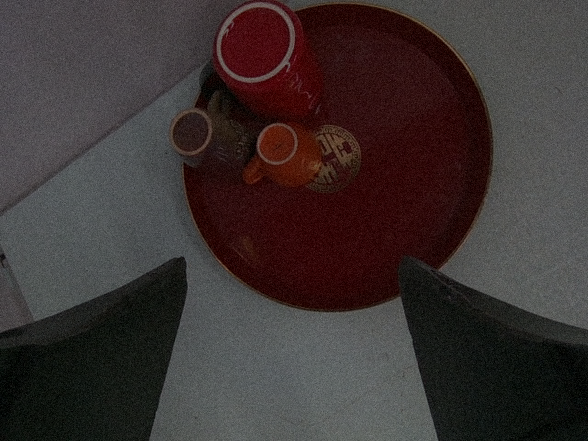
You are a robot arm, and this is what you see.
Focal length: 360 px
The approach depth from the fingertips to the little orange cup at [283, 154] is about 17 cm.
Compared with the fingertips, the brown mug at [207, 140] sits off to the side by 7 cm to the left.
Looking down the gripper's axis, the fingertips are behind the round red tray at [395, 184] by 17 cm.
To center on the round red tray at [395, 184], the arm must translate right.
